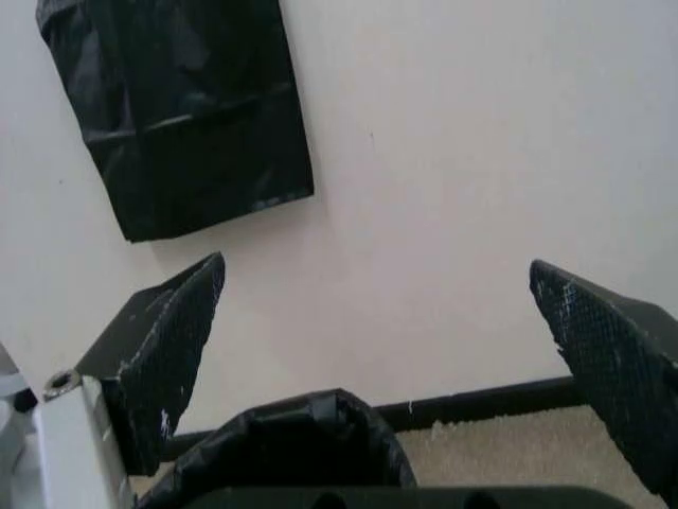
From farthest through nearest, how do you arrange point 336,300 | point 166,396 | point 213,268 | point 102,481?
1. point 336,300
2. point 213,268
3. point 166,396
4. point 102,481

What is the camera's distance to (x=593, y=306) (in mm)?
88

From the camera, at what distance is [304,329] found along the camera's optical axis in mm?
629

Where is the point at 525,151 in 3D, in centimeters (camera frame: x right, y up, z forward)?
(27.4, 11.0, 48.6)

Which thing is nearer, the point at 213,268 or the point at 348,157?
the point at 213,268

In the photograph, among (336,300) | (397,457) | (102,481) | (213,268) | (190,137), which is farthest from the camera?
(336,300)

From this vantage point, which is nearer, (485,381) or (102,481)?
(102,481)

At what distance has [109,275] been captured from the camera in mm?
612

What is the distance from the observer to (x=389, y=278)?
0.578 metres

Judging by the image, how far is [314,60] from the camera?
46.2 centimetres

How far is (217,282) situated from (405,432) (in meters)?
0.656

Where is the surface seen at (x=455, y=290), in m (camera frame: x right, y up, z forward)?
(0.204, -0.045, 0.577)

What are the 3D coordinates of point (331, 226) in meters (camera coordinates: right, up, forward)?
(-0.005, 0.034, 0.550)

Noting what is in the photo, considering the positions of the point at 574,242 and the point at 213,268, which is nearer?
the point at 213,268

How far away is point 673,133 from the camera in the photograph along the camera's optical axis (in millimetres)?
463

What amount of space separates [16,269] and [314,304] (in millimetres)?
546

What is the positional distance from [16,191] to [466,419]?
2.801 ft

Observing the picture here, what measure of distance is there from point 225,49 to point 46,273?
482 millimetres

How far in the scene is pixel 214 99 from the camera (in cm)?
45.2

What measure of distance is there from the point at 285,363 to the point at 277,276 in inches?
5.79

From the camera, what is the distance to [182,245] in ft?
1.907

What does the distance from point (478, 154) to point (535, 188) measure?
3.87 inches

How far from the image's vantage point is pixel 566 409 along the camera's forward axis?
0.640 m
